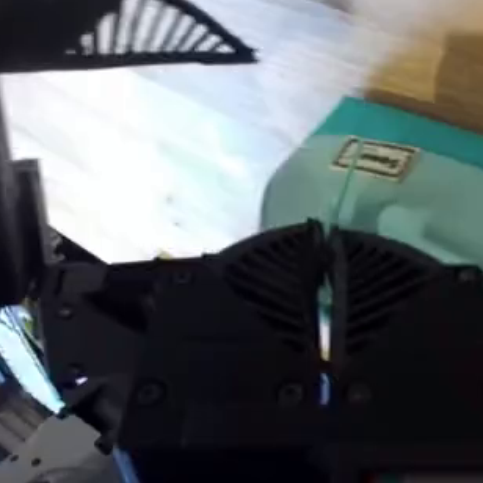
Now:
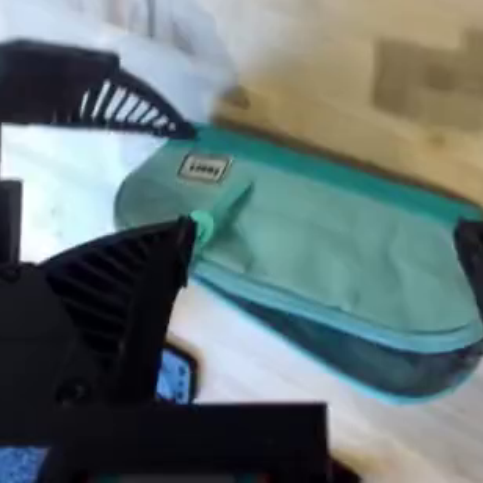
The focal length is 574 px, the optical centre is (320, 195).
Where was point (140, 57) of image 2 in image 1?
[270, 12]
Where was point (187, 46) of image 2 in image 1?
[342, 2]
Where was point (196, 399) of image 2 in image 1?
hidden
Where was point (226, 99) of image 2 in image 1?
[395, 72]
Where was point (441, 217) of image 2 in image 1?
out of view
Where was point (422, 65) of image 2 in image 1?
out of view
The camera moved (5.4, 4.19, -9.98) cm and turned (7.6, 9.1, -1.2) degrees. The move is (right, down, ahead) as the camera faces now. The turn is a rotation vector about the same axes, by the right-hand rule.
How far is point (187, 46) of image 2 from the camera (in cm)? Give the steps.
In image 1: (342, 2)
Lens distortion: small
Corrected for the turn = (342, 2) rotated by (-7.6, -9.1, 1.2) degrees = (254, 82)
Parallax in x = 254 − 187 = 67 px
Pixels from centre = 254 − 320 = -66 px
Depth = (focal length × move right − pixels from centre × move ahead) ÷ parallax = (574 × 5.4 − (-66) × (-9.98)) ÷ 67 = (3099.6 − 658.68) ÷ 67 = 2440.92 ÷ 67 = 36.4 cm
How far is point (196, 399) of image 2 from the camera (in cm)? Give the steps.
In image 1: hidden, so can't triangulate
Estimated depth ≈ 56.2 cm
